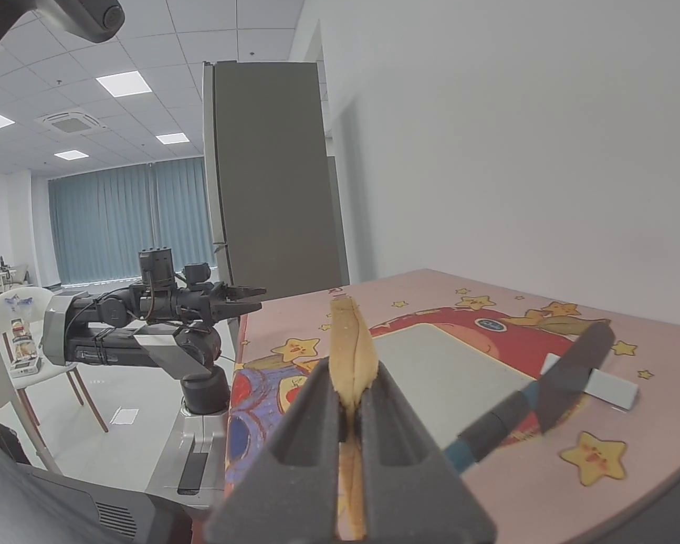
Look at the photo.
Q: distance camera point 523,296
[a] 20.3 in
[b] 31.9 in
A: [a] 20.3 in
Q: Guess how far point 123,248 is from the lens.
[a] 168.3 in
[b] 82.1 in
[c] 344.9 in
[d] 40.1 in
A: [a] 168.3 in
Q: does the camera sit more than 300 in from point 158,96
[a] Yes
[b] No
A: [b] No
Q: Measure how far point 123,248 and point 387,408 are from each other.
[a] 229.1 in
[b] 445.6 in
A: [a] 229.1 in
